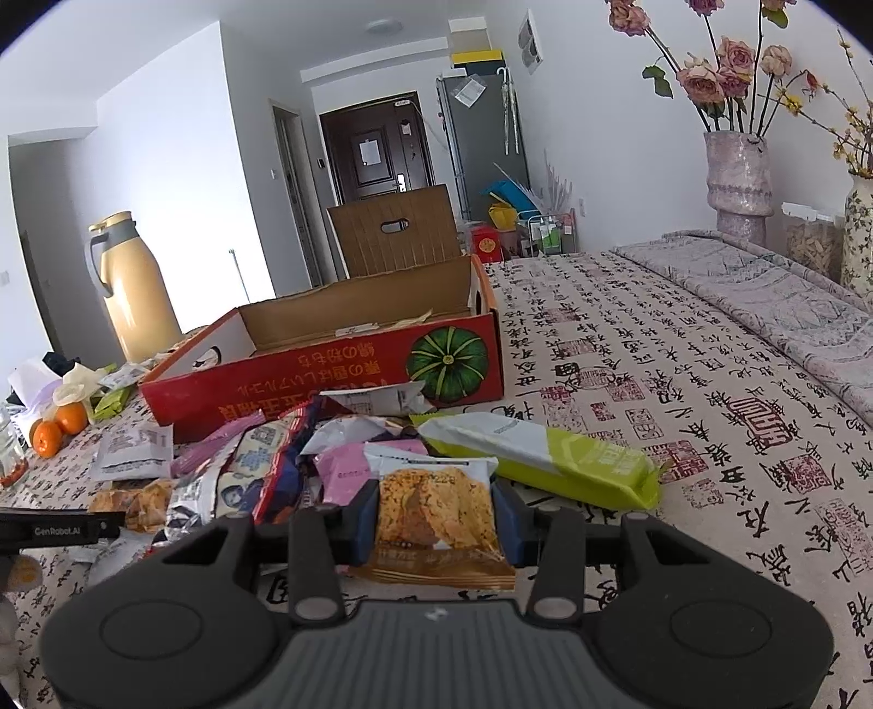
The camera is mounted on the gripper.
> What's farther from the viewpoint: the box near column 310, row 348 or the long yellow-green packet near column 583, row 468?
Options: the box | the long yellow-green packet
the box
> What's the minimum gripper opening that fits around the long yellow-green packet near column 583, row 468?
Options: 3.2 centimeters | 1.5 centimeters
3.2 centimeters
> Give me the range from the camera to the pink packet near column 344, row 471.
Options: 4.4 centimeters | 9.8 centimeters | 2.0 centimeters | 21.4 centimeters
21.4 centimeters
